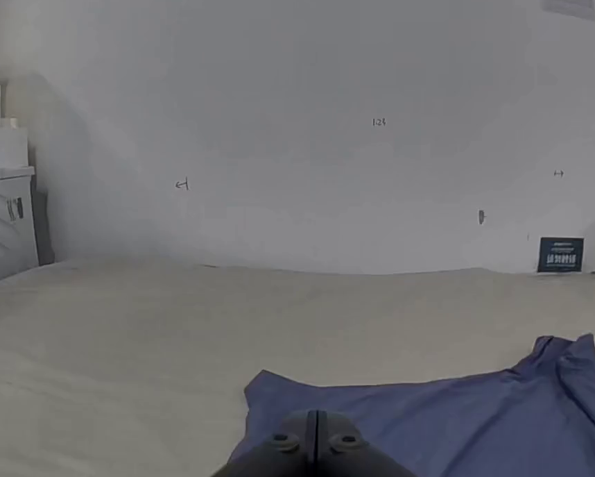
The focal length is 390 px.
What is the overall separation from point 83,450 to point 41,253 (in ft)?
4.371

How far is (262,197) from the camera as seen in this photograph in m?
1.258

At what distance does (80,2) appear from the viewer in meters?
1.218

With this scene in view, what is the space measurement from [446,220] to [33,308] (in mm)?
1194

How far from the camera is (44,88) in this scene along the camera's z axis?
130.9 cm

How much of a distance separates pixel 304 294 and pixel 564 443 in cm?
69.0

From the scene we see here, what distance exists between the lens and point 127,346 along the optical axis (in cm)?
67.4

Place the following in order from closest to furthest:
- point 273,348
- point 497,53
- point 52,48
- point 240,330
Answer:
1. point 273,348
2. point 240,330
3. point 497,53
4. point 52,48

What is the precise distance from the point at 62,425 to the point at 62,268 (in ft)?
2.740

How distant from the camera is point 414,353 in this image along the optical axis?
0.658 meters

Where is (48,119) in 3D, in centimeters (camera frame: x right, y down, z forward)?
(-99.8, -47.2, 133.0)

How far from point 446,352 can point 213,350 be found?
0.420m

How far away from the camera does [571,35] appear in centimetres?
99.2

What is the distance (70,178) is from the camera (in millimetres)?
1358

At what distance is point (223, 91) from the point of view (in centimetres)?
121.2

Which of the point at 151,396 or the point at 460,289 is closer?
the point at 151,396

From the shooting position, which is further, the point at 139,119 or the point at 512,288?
the point at 139,119

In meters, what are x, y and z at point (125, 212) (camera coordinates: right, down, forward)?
(-0.624, -0.094, 1.345)

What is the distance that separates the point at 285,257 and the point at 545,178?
902mm

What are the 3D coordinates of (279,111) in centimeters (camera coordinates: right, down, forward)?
(-5.8, -40.0, 119.8)

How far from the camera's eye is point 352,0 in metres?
1.093

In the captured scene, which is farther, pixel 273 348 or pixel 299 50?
pixel 299 50

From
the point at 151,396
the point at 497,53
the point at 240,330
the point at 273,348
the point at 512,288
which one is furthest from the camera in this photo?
the point at 497,53
